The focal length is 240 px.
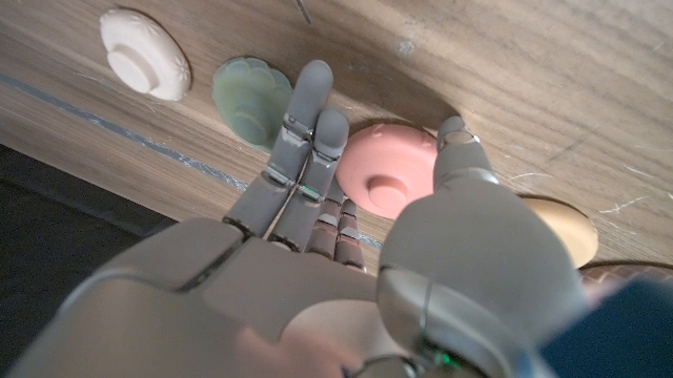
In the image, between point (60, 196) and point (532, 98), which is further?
point (60, 196)

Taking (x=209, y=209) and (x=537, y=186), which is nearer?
(x=537, y=186)

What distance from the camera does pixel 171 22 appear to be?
0.456 feet

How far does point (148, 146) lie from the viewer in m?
0.263

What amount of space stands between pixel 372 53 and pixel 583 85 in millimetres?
92

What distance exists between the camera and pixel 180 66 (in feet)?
0.491

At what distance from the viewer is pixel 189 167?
273mm

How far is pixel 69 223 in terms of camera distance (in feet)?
1.348

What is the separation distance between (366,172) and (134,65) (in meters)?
0.152

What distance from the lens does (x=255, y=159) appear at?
219 millimetres

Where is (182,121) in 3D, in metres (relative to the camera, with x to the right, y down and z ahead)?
(-0.140, -0.063, 0.209)

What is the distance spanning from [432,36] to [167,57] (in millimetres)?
152

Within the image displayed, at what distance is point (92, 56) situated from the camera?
0.182 m

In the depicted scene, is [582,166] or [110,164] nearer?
[582,166]

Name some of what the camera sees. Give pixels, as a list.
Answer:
- green ring [252,100]
- cream ring [145,53]
- salmon ring [390,167]

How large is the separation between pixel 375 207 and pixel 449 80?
0.083m

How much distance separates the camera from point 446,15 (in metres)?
0.097

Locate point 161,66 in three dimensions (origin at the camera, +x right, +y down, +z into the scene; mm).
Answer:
(-110, -74, 144)
